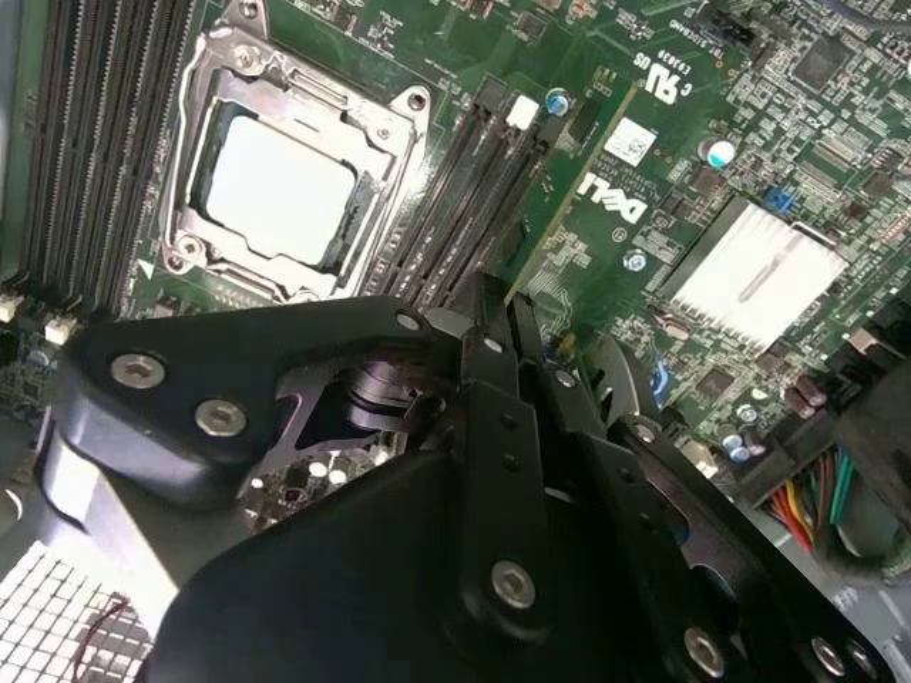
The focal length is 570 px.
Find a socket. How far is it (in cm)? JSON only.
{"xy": [279, 178], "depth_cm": 18.6}
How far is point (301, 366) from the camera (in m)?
0.092
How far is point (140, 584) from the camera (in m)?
0.067
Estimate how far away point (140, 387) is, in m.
0.072
